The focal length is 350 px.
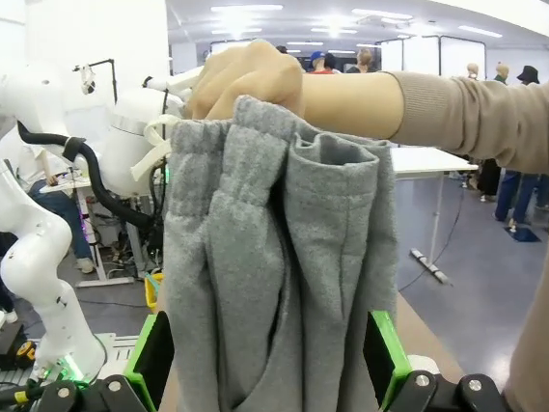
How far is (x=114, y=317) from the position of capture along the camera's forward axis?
2056mm

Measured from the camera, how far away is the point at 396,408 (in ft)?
0.269

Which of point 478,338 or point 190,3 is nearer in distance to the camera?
point 478,338

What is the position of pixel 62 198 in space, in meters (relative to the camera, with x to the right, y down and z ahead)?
(-1.550, -0.073, 2.243)

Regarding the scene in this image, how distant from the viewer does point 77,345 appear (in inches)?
27.55

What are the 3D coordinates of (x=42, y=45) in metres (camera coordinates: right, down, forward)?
(-2.640, -1.876, 3.103)

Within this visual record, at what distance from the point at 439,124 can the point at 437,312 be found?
1.937 metres

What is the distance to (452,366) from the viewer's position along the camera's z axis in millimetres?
559

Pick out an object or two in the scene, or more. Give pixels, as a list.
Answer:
- pants [275, 269]

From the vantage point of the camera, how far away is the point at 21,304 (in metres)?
2.128

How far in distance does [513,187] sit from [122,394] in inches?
144.81

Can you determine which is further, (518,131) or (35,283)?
(35,283)

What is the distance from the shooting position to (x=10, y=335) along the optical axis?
2.495ft

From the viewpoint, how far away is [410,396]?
8.5 centimetres

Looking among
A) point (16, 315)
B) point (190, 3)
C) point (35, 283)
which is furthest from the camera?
point (190, 3)

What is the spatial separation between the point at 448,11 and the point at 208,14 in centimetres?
365.7

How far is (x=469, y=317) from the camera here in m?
1.852

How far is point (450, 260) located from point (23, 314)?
3293 mm
